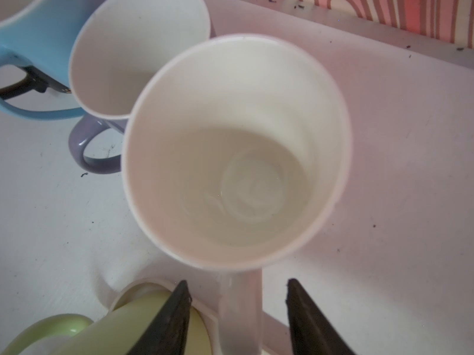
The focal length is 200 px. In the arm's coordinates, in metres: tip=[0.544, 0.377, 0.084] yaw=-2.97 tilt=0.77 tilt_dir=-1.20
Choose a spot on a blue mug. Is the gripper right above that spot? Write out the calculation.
Blue mug: at (33, 28)
Where the gripper would land: (248, 270)
Error right in the image ≈ -0.106 m
Error up in the image ≈ 0.130 m
Image right, in the arm's axes = (cos(yaw), sin(yaw)) = (cos(-2.97), sin(-2.97)) = (-0.985, -0.171)
Image up, in the arm's axes = (-sin(yaw), cos(yaw)) = (0.171, -0.985)
Move = error right × image right + error up × image up = -0.106 × (-0.985, -0.171) + 0.130 × (0.171, -0.985) = (0.127, -0.110) m
Target = tip + move = (0.544, 0.377) + (0.127, -0.110) = (0.671, 0.267) m
Length of the move = √(0.127² + (-0.110)²) = 0.168 m
Lined up (within 0.02 m)? 0.168 ≥ 0.02, so no
